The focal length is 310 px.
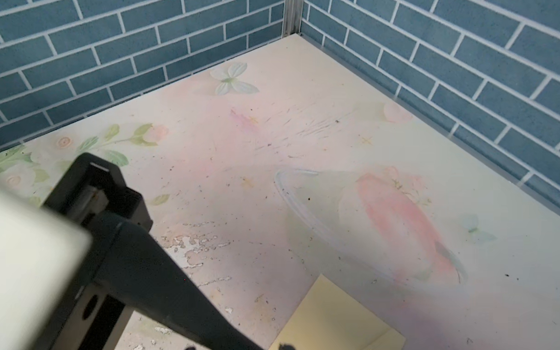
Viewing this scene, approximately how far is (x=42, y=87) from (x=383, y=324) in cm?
64.5

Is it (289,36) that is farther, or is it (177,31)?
(289,36)

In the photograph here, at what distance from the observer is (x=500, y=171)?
563 mm

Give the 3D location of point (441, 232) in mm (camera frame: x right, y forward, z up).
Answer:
(217, 465, -74)

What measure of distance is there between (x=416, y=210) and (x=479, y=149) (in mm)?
199

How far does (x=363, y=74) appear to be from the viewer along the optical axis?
704mm

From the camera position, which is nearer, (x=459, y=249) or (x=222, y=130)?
(x=459, y=249)

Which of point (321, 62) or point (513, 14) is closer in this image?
point (513, 14)

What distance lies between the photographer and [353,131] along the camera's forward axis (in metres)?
0.575

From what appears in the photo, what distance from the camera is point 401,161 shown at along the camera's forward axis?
540 mm

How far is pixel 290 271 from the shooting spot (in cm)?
40.4

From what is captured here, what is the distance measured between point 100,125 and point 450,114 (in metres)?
0.629

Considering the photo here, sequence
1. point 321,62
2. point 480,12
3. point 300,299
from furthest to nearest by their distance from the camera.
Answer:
1. point 321,62
2. point 480,12
3. point 300,299

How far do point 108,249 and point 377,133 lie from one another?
1.779 feet

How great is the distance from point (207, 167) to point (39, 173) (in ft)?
0.908

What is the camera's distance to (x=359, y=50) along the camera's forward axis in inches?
27.66

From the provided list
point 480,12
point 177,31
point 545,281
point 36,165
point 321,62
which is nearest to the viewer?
point 545,281

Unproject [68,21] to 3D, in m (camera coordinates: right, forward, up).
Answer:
(-0.358, 0.488, 0.243)

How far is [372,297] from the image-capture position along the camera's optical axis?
0.398 meters

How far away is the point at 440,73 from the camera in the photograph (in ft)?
1.935

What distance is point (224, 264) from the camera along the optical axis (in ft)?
1.312

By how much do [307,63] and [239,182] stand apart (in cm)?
33.7

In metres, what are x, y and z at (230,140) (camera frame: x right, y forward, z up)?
(-0.088, 0.538, 0.055)
